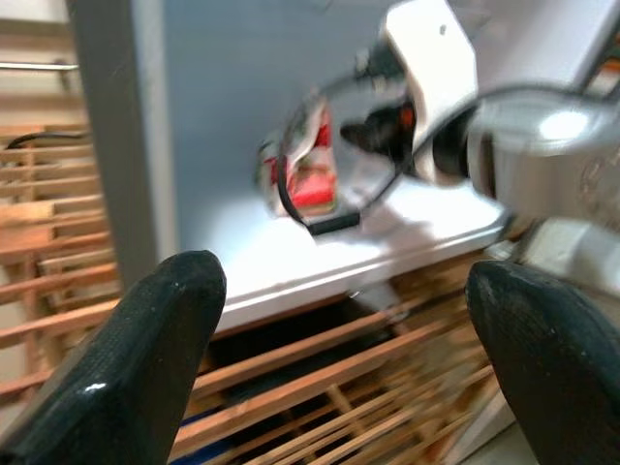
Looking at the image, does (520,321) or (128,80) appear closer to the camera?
(520,321)

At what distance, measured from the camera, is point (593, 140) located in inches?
6.80

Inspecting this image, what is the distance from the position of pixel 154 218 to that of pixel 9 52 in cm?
45.1

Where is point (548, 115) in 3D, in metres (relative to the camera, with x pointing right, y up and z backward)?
(0.120, 0.060, -0.196)

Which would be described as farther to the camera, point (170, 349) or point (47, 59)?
point (47, 59)

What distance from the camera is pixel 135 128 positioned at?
0.187m

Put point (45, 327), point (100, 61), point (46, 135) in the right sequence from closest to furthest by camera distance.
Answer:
point (100, 61)
point (45, 327)
point (46, 135)

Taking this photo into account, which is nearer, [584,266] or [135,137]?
[135,137]

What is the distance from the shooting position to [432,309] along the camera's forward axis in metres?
0.371

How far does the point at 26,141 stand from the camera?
1.565 ft

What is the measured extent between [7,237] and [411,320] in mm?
362

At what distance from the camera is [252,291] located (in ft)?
0.992

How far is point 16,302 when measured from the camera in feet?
0.890

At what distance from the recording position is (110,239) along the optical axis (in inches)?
8.55

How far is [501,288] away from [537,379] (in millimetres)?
19

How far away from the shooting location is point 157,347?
6.4 cm

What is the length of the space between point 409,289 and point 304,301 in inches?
4.39

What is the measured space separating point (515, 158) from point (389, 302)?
195mm

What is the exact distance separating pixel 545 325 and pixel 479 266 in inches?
1.20

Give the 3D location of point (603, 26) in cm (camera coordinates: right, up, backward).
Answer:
(24.6, 17.6, -32.7)

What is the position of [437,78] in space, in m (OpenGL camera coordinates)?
(0.074, 0.093, -0.232)

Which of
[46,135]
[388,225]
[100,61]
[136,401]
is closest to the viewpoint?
[136,401]

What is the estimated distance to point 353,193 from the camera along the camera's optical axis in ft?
1.366
